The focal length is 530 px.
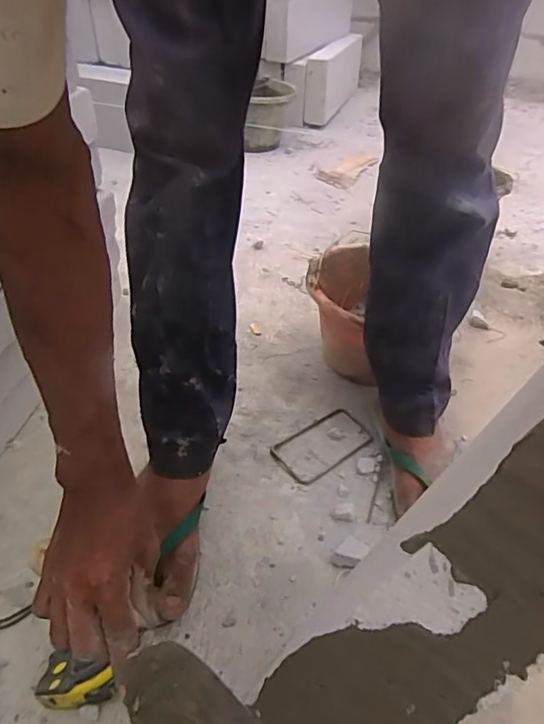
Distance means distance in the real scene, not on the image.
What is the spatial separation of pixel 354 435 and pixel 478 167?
0.421 meters

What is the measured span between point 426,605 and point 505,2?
0.458 metres

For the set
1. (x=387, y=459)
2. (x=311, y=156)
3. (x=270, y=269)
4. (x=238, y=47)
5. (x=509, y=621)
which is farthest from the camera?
(x=311, y=156)

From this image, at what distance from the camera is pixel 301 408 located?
0.835 meters

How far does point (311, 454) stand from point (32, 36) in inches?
24.04

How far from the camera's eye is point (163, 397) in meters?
0.597

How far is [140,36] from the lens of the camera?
431 mm

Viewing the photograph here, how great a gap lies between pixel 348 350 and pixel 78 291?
1.730 ft

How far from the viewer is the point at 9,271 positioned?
1.190 ft

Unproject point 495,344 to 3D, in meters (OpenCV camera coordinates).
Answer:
(0.418, -0.034, 0.995)

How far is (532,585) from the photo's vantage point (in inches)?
8.92

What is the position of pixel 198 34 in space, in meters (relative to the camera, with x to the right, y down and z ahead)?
(-0.059, -0.265, 0.430)

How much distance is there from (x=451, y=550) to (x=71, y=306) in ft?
0.937

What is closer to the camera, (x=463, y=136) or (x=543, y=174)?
(x=463, y=136)

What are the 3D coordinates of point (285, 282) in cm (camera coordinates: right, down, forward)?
(2.7, -16.6, 110.5)

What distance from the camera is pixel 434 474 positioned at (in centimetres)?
68.0

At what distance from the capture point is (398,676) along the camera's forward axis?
10.91 inches

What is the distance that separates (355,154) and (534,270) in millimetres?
750

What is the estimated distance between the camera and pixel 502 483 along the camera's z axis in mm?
221

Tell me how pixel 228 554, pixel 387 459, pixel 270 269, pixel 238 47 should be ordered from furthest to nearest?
pixel 270 269 → pixel 387 459 → pixel 228 554 → pixel 238 47

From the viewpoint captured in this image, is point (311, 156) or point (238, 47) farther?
point (311, 156)

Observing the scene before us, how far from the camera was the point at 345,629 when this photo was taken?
0.289 m

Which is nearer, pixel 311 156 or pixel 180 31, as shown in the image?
pixel 180 31
